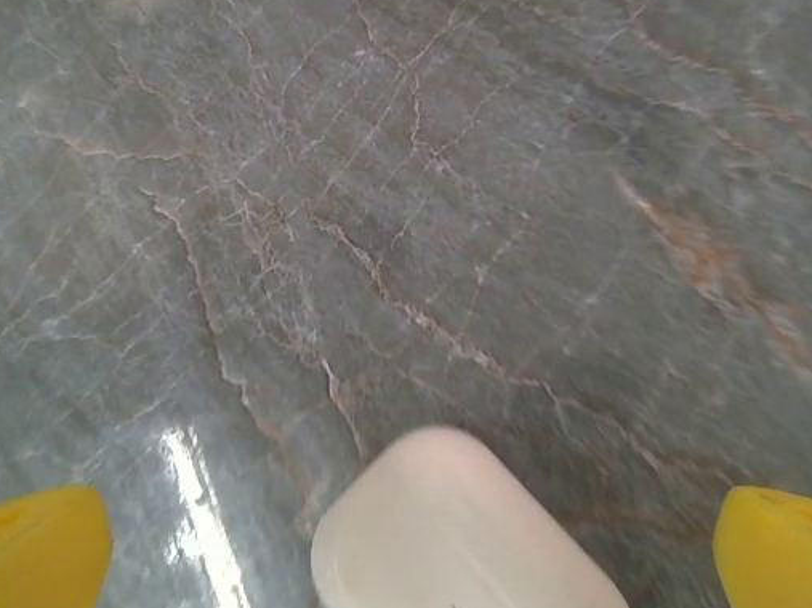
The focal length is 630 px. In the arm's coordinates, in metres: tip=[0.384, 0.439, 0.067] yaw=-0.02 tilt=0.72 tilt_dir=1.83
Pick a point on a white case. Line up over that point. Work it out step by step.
White case: at (466, 567)
Spot straight below the gripper: (442, 498)
Gap right in the image ≈ 0.005 m
Gap up in the image ≈ -0.011 m
Image right, in the arm's axes = (cos(yaw), sin(yaw)) = (cos(-0.02), sin(-0.02)) = (1.000, -0.020)
Image up, in the arm's axes = (-sin(yaw), cos(yaw)) = (0.020, 1.000)
Move = gap right × image right + gap up × image up = 0.005 × (1.000, -0.020) + (-0.011) × (0.020, 1.000) = (0.005, -0.011) m
New position = tip + move = (0.384, 0.439) + (0.005, -0.011) = (0.389, 0.428) m
Length of the move = √(0.005² + (-0.011)²) = 0.012 m
Lined up before moving (within 0.02 m)? 0.012 < 0.02, so yes
